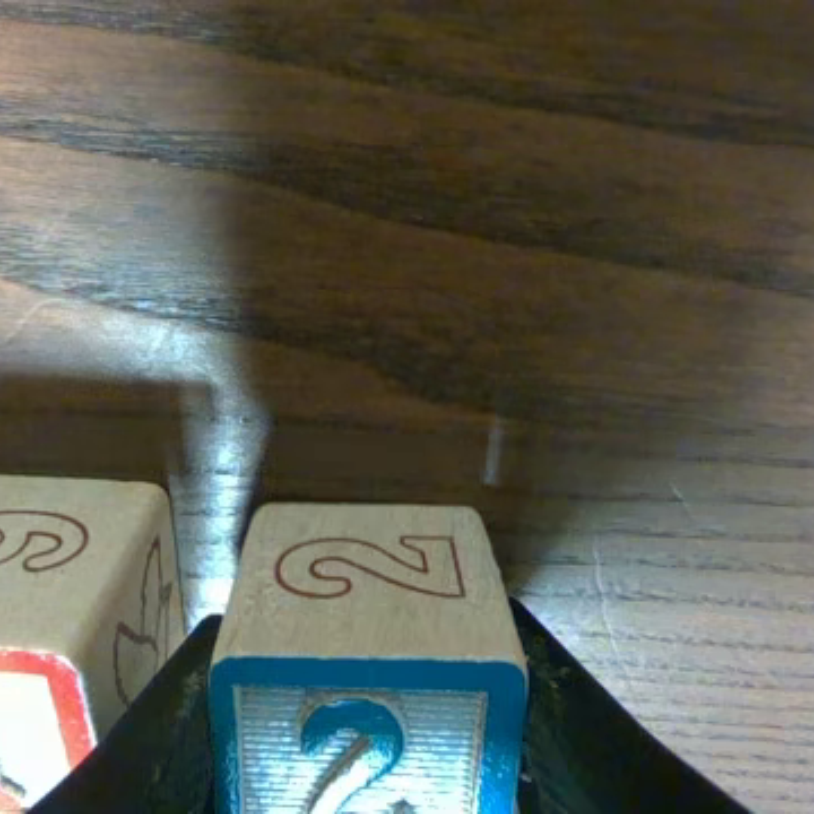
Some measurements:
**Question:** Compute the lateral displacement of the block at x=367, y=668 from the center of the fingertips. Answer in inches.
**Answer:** Best guess: 0.1 inches right.

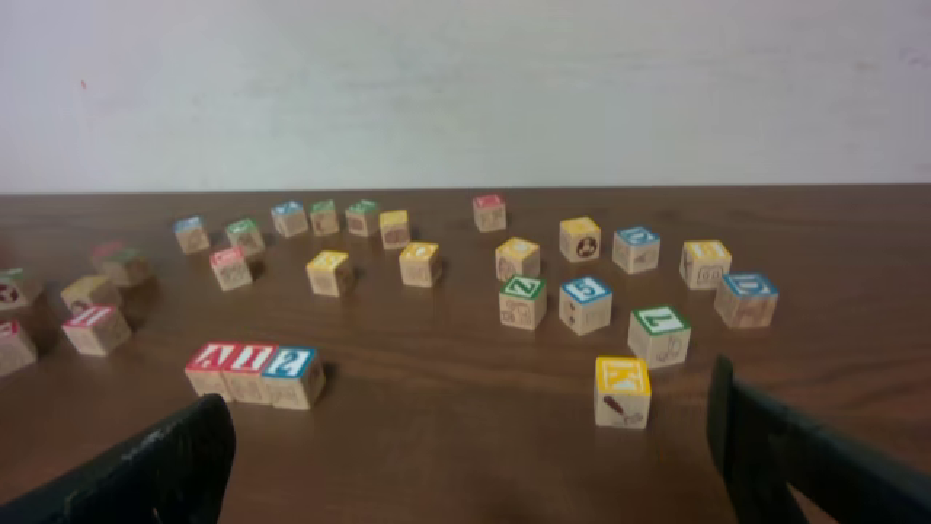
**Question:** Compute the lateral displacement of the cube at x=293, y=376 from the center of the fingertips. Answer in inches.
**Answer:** Best guess: 4.4 inches left.

